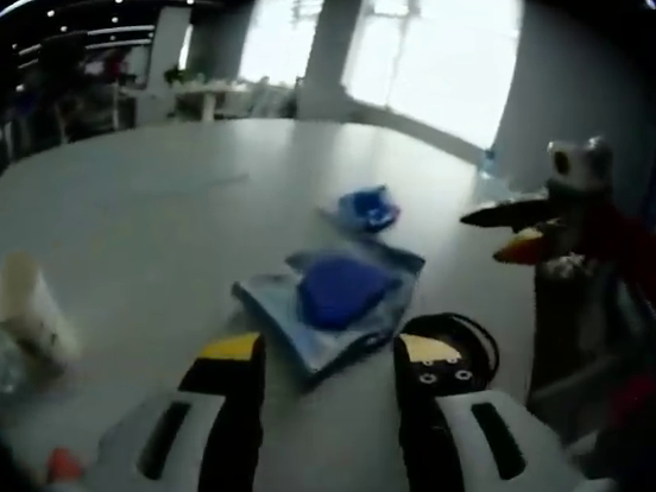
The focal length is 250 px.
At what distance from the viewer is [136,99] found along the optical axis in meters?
1.768

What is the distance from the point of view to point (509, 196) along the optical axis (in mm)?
1022

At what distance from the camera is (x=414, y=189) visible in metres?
0.638

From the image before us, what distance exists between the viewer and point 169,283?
0.220m

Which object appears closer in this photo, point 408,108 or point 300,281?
point 300,281

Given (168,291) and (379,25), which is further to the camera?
(379,25)

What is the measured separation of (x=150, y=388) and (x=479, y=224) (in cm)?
37.3

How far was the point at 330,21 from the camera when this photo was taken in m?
2.127

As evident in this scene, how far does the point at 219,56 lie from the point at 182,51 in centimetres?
89.8

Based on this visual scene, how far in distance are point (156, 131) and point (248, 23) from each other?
4.126 m

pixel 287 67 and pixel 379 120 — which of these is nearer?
pixel 379 120

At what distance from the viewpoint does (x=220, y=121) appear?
0.866 meters

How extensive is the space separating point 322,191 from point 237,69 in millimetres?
4421

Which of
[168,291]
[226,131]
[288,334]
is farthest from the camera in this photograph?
[226,131]

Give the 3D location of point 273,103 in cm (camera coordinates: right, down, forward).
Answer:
(-49.8, -129.1, 201.0)

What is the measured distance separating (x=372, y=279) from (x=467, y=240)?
0.299 m

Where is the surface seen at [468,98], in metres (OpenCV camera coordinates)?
(1.233, -1.264, 1.664)

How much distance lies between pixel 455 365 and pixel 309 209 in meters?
0.355

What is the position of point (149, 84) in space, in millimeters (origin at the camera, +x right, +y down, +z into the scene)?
(-3499, -3054, 3209)

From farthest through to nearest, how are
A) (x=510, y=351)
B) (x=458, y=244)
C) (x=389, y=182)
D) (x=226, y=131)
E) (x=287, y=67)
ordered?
1. (x=287, y=67)
2. (x=226, y=131)
3. (x=389, y=182)
4. (x=458, y=244)
5. (x=510, y=351)

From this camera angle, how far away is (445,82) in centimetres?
174.3

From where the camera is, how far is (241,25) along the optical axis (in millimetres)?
2966

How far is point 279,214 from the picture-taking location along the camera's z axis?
1.239ft
